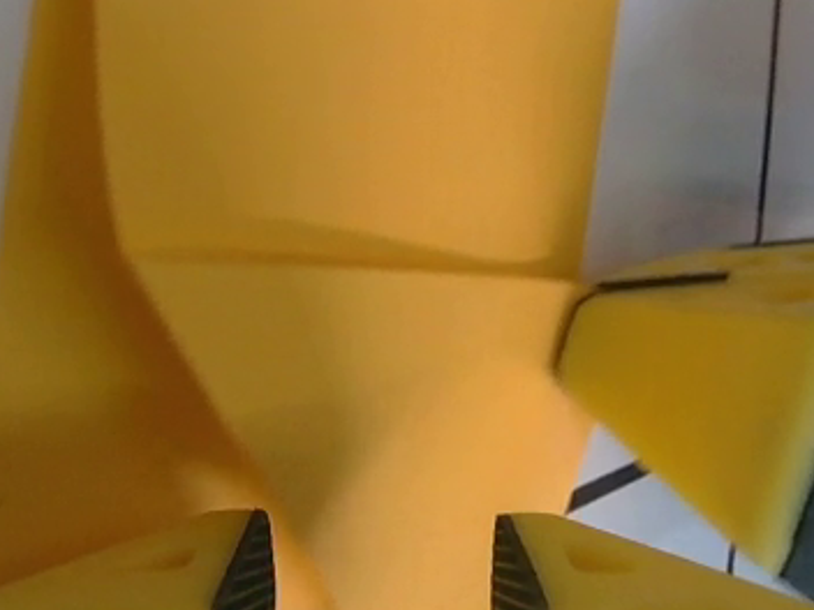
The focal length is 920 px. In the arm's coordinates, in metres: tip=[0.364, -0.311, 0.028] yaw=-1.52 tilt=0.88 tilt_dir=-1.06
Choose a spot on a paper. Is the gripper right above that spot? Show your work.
Paper: at (375, 5)
Where the gripper would land: (275, 505)
Error right in the image ~ 0.017 m
Error up in the image ~ 0.058 m
Image right, in the arm's axes = (cos(yaw), sin(yaw)) = (cos(-1.52), sin(-1.52)) = (0.051, -0.999)
Image up, in the arm's axes = (-sin(yaw), cos(yaw)) = (0.999, 0.051)
Move = error right * image right + error up * image up = 0.017 * (0.051, -0.999) + 0.058 * (0.999, 0.051) = (0.059, -0.014) m
Target = tip + move = (0.364, -0.311) + (0.059, -0.014) = (0.423, -0.325) m
Distance to move = sqrt(0.059**2 + (-0.014)**2) = 0.061 m
Lined up (within 0.02 m)? 0.061 >= 0.02, so no
